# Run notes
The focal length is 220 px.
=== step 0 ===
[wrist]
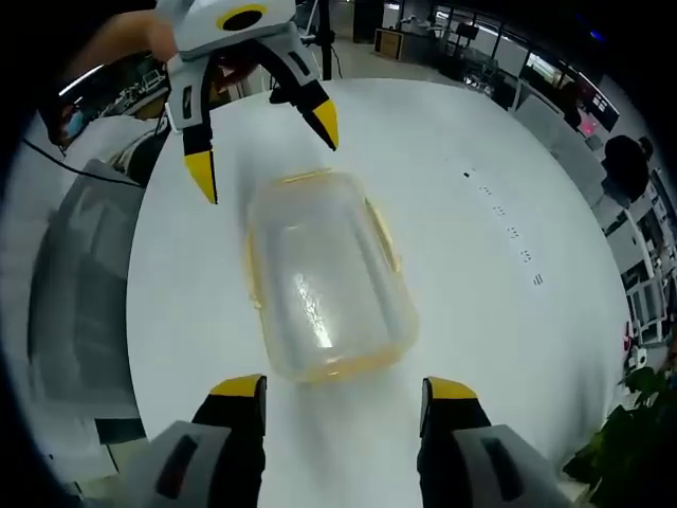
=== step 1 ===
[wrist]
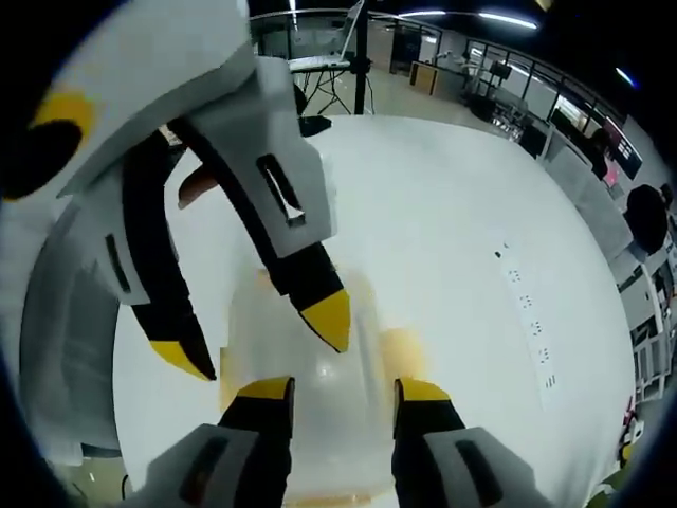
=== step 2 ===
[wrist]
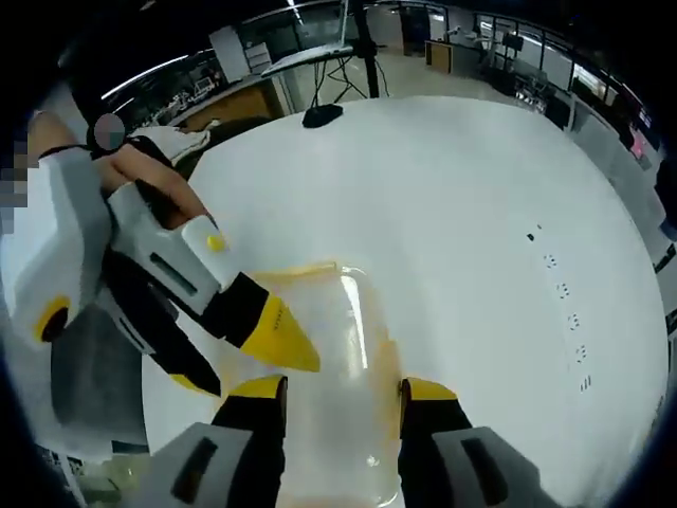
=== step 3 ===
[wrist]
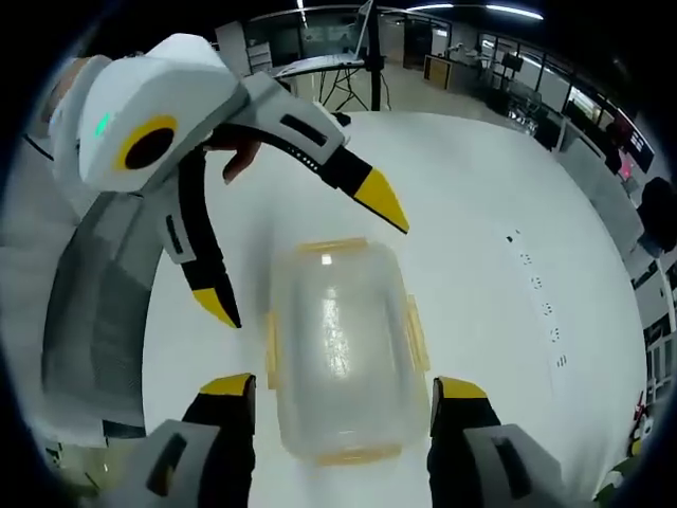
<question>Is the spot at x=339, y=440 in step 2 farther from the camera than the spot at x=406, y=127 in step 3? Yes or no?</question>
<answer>no</answer>
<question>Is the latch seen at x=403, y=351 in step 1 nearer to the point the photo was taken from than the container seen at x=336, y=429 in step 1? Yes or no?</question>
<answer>no</answer>
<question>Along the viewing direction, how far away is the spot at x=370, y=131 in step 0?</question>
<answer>35.3 centimeters</answer>
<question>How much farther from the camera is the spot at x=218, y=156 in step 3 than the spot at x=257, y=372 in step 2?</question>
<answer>25.8 centimeters</answer>
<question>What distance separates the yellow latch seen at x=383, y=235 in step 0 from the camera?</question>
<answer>26.1 centimeters</answer>
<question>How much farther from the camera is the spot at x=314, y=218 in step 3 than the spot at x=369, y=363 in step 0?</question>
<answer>10.9 centimeters</answer>
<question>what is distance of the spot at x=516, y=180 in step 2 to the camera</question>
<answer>25.8 centimeters</answer>
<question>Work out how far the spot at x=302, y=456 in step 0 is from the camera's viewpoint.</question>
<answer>16.3 centimeters</answer>
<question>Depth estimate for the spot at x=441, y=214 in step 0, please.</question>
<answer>27.8 centimeters</answer>
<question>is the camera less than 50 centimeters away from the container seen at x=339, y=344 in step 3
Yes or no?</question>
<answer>yes</answer>
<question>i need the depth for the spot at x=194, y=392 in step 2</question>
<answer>19.4 centimeters</answer>
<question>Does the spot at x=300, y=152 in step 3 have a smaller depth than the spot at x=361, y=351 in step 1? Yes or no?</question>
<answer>yes</answer>
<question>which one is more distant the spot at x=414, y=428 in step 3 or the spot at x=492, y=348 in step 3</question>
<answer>the spot at x=492, y=348 in step 3</answer>
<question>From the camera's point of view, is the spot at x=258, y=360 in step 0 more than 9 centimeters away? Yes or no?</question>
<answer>yes</answer>
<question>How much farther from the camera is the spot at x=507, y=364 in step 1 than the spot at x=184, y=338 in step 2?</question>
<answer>7.5 centimeters</answer>
